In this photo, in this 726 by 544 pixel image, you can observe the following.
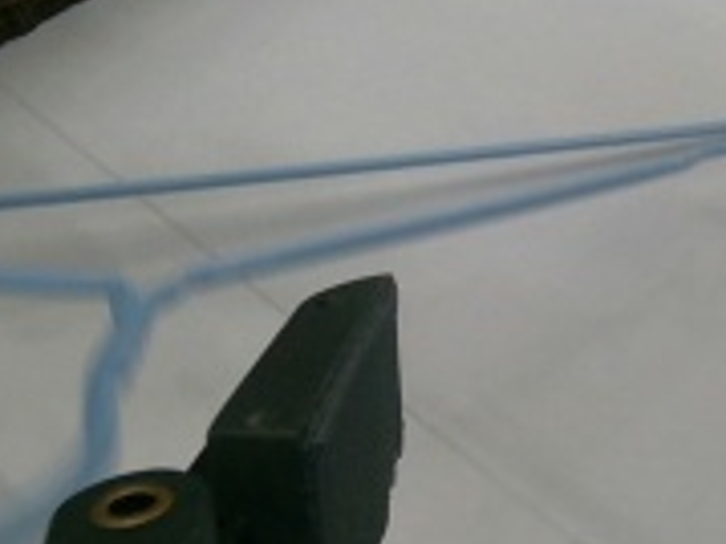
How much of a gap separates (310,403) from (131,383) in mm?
190

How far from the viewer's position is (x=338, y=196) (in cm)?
28.5

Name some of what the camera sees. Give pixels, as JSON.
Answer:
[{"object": "hanger", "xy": [379, 188]}]

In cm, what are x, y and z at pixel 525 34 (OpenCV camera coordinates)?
(6.0, -8.7, 32.2)

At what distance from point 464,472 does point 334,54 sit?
0.578 feet

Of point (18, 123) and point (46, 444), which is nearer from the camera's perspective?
point (46, 444)

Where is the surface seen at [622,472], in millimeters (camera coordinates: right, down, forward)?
(63, 49, 207)

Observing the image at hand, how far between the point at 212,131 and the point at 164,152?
1.7 cm

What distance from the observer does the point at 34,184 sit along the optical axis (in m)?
0.313

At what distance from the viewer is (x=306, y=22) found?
0.347 m

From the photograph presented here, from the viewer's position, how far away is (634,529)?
0.198 m

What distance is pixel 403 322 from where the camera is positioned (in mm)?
249

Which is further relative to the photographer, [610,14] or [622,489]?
[610,14]

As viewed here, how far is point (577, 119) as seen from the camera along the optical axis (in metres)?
0.288

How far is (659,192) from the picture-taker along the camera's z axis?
26.2cm

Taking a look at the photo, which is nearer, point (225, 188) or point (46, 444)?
point (46, 444)

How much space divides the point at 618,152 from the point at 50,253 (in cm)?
17.8

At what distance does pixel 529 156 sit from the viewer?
0.926ft
